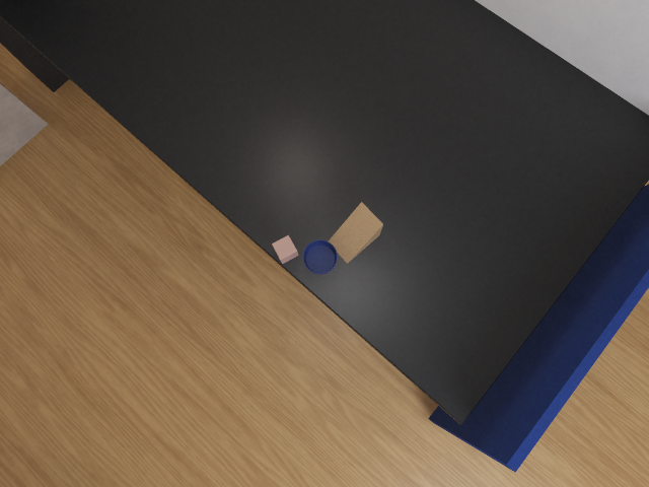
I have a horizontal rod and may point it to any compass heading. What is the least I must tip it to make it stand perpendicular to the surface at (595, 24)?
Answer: 0 deg
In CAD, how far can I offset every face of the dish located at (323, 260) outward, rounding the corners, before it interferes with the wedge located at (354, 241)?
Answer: 7 mm
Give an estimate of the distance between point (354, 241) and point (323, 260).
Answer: 84 mm
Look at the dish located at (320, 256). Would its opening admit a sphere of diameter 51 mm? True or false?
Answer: true
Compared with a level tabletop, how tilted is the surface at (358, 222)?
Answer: 40 deg
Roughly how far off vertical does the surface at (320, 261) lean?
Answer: 90 deg
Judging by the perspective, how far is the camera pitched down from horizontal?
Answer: 75 deg
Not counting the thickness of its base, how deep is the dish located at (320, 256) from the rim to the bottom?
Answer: 24 mm
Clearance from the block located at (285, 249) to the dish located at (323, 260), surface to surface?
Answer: 12 mm
